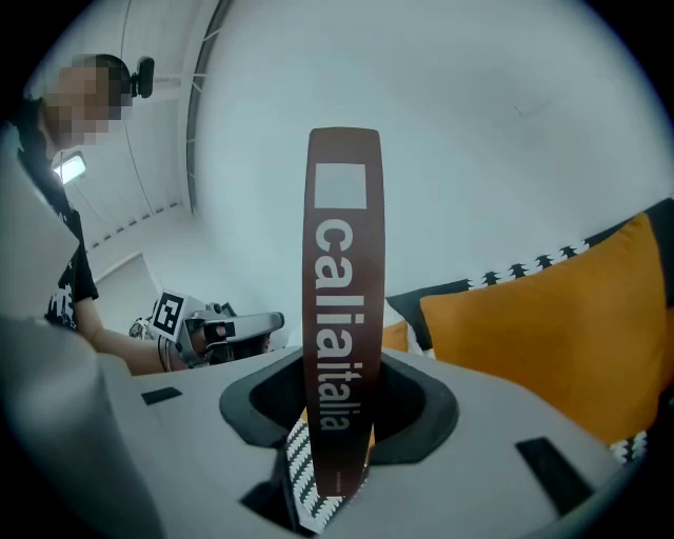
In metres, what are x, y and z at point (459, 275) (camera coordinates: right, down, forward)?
(0.318, 0.019, 0.357)

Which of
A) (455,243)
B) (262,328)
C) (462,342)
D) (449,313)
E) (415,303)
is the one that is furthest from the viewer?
(415,303)

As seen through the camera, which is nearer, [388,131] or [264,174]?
[388,131]

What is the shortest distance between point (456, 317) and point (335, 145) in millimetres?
350

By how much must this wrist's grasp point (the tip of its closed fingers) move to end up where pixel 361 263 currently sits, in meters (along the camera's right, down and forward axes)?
(0.017, -0.055, -0.036)

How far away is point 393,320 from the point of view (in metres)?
0.431

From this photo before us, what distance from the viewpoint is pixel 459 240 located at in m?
0.327

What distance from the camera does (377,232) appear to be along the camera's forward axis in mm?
70

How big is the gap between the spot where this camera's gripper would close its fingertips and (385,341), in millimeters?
337

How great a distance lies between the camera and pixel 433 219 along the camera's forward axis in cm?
34.6

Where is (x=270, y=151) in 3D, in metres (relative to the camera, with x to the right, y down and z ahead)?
(-0.289, -0.497, 0.556)

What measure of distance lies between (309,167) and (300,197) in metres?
0.572

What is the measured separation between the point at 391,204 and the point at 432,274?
22.3 centimetres

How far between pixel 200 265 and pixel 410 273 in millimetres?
2547

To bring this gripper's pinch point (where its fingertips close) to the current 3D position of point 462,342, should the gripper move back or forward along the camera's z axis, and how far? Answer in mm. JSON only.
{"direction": "forward", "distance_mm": 136}

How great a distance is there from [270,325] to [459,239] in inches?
16.87

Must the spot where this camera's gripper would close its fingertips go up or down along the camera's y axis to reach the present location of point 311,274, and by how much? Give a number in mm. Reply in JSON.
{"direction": "up", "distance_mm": 50}

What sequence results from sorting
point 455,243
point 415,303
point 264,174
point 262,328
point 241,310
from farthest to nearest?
point 241,310, point 264,174, point 415,303, point 455,243, point 262,328

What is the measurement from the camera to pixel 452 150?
0.249 m

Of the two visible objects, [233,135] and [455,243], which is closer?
[455,243]

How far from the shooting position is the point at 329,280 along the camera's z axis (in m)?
0.070

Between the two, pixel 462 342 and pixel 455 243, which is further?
pixel 455 243

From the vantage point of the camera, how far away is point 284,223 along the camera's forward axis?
0.714m

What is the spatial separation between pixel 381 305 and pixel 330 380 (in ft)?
0.157

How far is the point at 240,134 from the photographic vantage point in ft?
2.019

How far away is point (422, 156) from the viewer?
0.962 ft

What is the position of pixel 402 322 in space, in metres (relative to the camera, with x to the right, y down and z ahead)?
(0.173, 0.147, 0.397)
